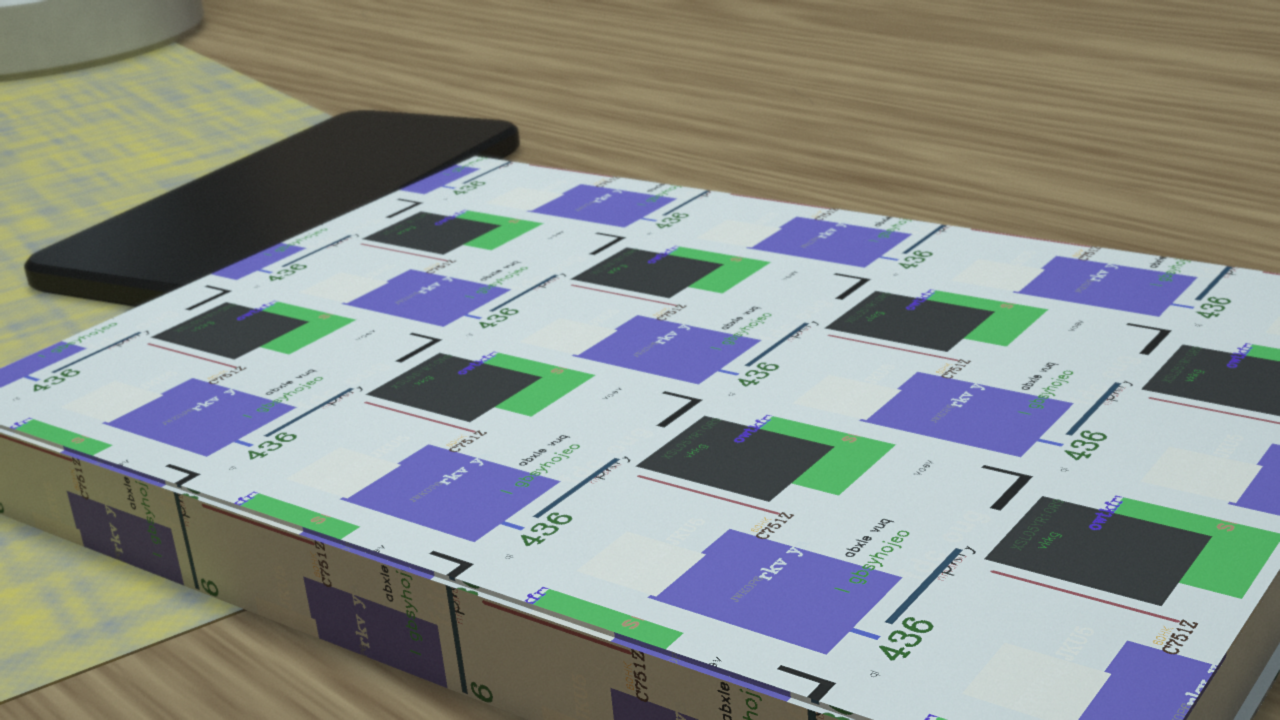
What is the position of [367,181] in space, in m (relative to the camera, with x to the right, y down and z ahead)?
(-0.080, -0.053, 0.487)

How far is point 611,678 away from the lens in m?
0.240

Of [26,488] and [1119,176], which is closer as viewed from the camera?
[26,488]

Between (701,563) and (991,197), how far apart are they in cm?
23.4

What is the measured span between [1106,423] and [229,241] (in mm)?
257

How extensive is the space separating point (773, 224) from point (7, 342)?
0.195 meters

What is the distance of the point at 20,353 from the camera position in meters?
0.410

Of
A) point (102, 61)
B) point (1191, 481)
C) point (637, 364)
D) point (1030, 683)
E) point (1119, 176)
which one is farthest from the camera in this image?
point (102, 61)

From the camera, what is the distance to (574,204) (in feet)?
1.349

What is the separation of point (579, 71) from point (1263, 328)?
35.3 centimetres

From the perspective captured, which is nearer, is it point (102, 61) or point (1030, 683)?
point (1030, 683)

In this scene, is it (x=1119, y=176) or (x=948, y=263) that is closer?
(x=948, y=263)

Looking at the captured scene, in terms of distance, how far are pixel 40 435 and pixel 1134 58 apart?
40.1 centimetres

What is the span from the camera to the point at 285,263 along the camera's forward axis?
15.35 inches

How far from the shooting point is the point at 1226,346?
306 mm

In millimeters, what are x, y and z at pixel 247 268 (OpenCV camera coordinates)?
(-92, -22, 389)

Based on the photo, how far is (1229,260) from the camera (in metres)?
0.400

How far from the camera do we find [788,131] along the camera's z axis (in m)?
0.528

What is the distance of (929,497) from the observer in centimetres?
26.5

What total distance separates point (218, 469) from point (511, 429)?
2.07 inches

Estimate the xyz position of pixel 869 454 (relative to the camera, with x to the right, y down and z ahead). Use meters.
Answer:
(0.039, 0.016, 0.280)

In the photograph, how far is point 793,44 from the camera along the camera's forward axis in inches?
24.77

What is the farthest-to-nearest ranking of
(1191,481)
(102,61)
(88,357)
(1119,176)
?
(102,61) → (1119,176) → (88,357) → (1191,481)
